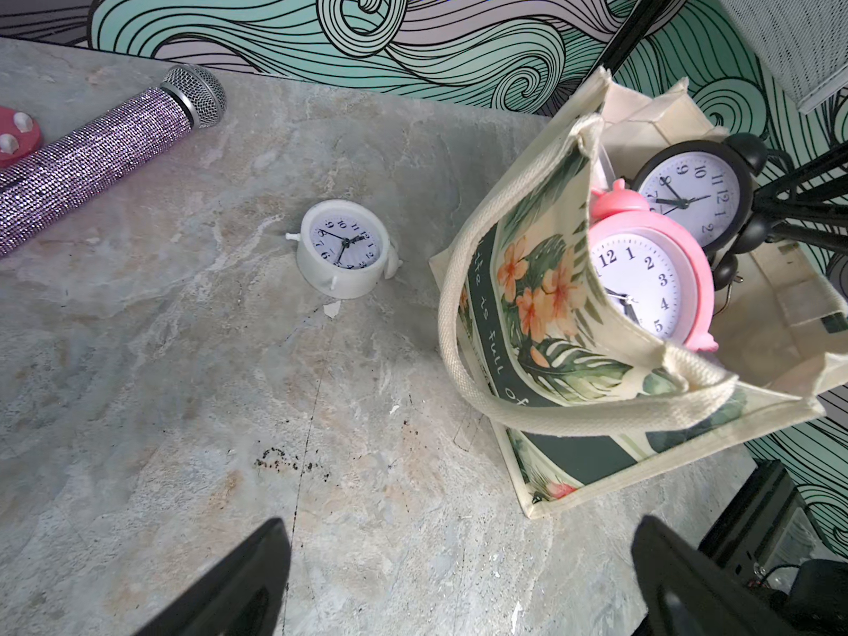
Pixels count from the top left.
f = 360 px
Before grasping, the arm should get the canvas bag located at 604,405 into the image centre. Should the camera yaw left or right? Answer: Right.
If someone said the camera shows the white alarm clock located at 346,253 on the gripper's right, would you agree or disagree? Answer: Disagree.
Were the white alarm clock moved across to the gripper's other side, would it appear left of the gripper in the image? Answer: No.
